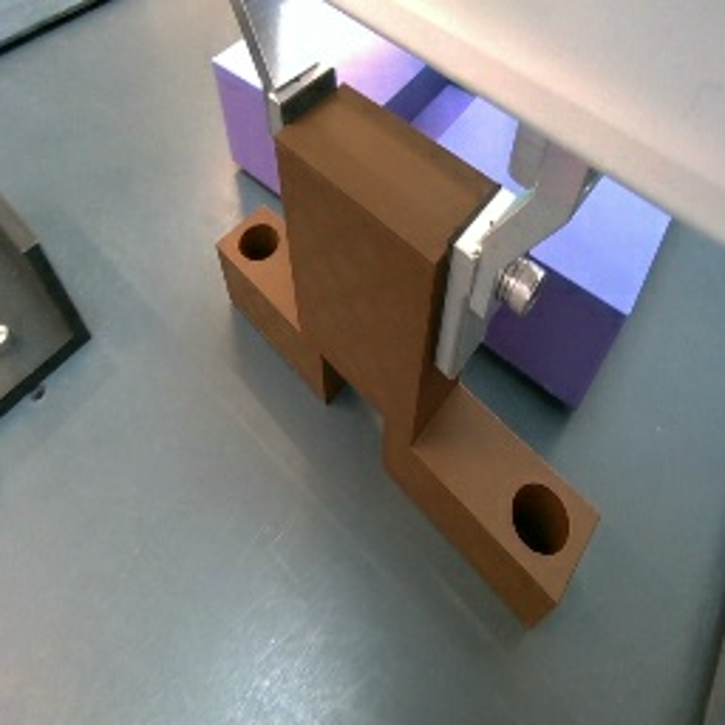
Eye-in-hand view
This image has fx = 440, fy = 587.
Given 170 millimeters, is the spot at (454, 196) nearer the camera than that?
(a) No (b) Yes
b
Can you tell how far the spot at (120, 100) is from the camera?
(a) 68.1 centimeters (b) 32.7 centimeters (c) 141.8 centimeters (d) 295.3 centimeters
b
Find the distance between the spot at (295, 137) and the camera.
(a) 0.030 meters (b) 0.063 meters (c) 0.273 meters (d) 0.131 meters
d
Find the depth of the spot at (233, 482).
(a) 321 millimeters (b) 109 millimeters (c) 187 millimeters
c
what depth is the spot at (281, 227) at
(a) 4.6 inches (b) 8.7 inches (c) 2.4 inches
b
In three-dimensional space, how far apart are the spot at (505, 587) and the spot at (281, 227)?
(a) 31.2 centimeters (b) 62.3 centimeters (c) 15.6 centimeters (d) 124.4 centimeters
c
